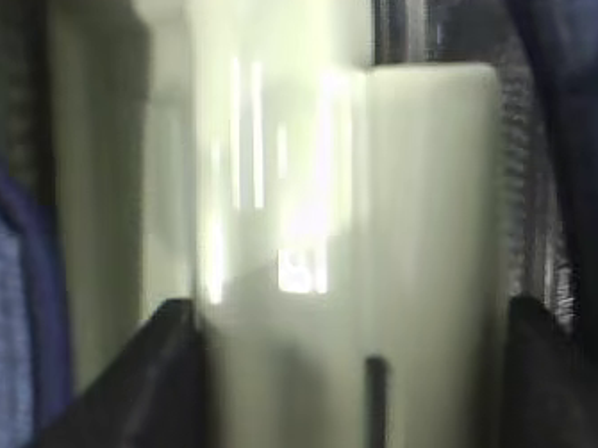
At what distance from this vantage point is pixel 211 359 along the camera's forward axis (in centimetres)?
10.8

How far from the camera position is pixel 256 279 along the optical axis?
9.4 centimetres

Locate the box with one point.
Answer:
(282, 241)

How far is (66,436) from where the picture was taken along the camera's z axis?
86mm

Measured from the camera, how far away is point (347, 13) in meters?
0.083

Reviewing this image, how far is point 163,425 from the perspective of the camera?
91 mm

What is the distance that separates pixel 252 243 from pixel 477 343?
26 mm

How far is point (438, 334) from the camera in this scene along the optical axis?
0.088m

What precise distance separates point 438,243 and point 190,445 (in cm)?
3.9

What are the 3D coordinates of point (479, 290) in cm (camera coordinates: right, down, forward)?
(1.8, 0.7, 8.9)

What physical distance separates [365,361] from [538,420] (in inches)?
0.77

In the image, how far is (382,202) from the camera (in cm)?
8.4

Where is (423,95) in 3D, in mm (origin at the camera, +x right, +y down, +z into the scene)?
(12, -12, 81)

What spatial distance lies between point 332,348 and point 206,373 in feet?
0.076

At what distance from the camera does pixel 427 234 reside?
8.5 centimetres
